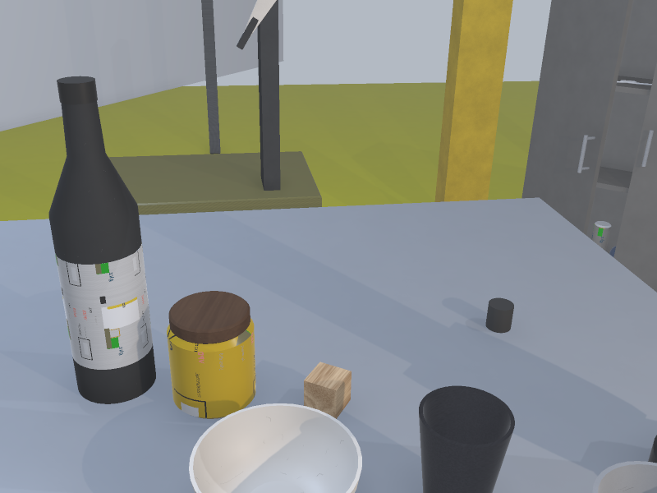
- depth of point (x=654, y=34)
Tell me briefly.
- The camera is separated from point (x=654, y=34) by 206.1 cm.
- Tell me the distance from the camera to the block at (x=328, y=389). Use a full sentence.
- From the viewpoint of this photo, the block at (x=328, y=389) is 62.3 cm away.
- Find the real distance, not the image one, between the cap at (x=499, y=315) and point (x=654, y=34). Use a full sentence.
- The segment joining the cap at (x=499, y=315) and point (x=654, y=34) has a length of 168.7 cm.
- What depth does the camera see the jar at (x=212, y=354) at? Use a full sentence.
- The distance between the lens and the jar at (x=212, y=354) is 59.5 cm.
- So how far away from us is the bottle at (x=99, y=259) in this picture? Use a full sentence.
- The bottle at (x=99, y=259) appears at a camera distance of 58.5 cm.
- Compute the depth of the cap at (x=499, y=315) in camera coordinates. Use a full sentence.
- Judging by eye, the cap at (x=499, y=315) is 76.8 cm from the camera.
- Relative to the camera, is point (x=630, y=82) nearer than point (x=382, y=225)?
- no
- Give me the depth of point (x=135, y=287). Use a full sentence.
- The distance between the camera and point (x=135, y=287) comes out to 61.8 cm.
